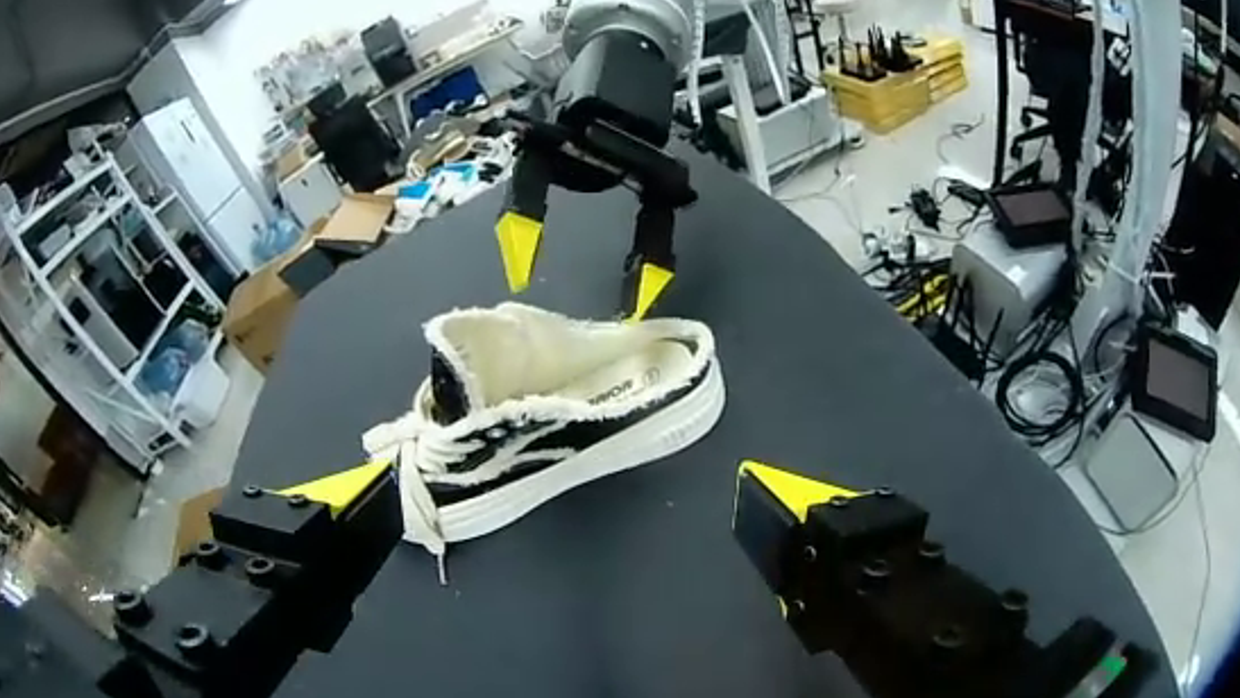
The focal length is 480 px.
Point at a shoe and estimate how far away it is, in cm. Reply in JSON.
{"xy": [556, 415], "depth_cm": 23.7}
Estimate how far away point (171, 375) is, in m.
2.25
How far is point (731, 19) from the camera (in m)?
1.19
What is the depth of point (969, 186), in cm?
129.5
